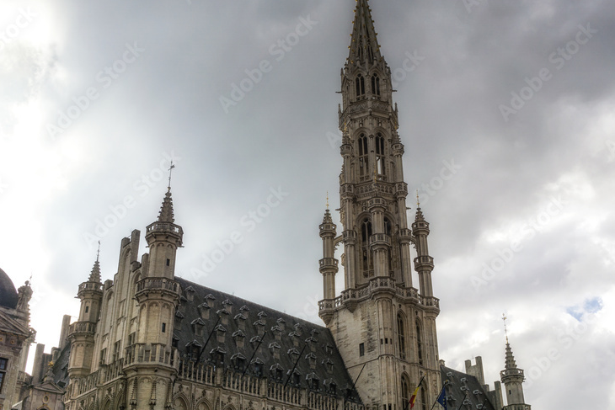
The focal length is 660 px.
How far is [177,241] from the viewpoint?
5183 centimetres

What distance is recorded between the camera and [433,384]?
66608 mm

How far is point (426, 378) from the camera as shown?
218ft

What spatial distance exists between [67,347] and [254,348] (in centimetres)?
1988

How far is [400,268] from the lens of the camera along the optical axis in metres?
72.3

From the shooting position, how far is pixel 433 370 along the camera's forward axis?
6716cm

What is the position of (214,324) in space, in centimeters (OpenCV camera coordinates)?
(-792, 1021, 5611)

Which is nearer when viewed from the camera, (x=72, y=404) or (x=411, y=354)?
(x=72, y=404)

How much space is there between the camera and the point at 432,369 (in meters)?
67.2

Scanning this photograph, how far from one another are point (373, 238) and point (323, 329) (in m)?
11.1

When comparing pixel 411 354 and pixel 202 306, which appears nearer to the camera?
pixel 202 306

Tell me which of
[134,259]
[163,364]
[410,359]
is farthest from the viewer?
[410,359]

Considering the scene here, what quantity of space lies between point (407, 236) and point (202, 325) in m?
28.4

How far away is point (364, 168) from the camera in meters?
79.4

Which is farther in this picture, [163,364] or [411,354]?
[411,354]

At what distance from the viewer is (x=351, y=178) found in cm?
7795

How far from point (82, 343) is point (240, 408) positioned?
15.0m

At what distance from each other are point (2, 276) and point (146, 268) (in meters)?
10.7

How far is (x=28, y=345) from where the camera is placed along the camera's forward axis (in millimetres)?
43380

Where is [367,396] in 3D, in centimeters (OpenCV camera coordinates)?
(579, 1838, 6276)

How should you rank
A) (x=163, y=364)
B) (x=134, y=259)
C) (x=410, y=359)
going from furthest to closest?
(x=410, y=359) > (x=134, y=259) > (x=163, y=364)

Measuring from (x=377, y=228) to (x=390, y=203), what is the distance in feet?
19.2

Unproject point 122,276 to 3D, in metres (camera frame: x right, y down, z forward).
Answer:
(-15.19, 5.91, 54.43)
